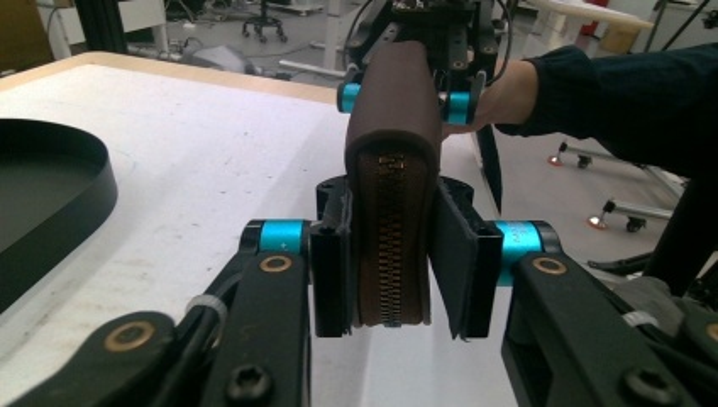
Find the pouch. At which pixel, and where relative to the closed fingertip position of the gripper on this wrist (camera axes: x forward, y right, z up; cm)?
(392, 170), offset (-2.1, -0.1, 1.6)

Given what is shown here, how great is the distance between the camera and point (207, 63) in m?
1.738

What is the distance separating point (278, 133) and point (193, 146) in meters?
0.085

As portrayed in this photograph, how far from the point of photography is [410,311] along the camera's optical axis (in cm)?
10.3

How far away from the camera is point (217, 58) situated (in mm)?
1752

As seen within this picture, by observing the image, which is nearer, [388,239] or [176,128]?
[388,239]

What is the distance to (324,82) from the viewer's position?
2429 millimetres

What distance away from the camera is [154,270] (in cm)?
21.7

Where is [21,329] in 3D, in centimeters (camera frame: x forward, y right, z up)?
(17.7, -16.4, -6.1)

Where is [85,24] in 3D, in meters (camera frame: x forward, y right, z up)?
(1.064, -0.799, 0.522)

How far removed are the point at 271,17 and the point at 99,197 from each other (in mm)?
3485

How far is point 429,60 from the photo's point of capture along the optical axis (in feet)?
0.698

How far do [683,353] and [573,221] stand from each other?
1.728 meters

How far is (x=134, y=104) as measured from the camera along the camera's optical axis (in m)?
0.396

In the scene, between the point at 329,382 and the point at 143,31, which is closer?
the point at 329,382

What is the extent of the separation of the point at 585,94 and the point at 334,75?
2.380 metres

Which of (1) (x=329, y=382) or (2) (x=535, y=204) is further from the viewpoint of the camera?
(2) (x=535, y=204)

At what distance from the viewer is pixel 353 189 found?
0.313 ft
